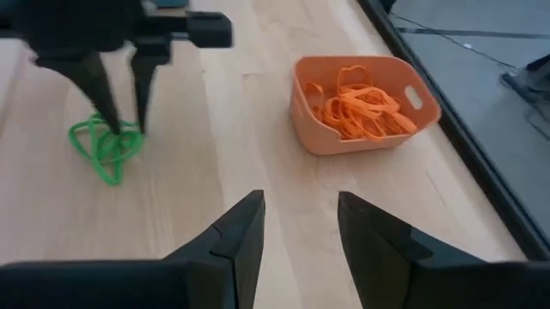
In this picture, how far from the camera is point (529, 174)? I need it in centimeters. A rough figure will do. 155 centimeters
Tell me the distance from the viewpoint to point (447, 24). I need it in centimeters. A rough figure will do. 234 centimeters
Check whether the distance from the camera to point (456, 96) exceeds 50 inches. yes
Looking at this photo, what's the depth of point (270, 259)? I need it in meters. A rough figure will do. 0.24 meters
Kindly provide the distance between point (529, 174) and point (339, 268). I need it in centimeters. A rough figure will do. 189 centimeters
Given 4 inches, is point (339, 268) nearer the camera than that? no
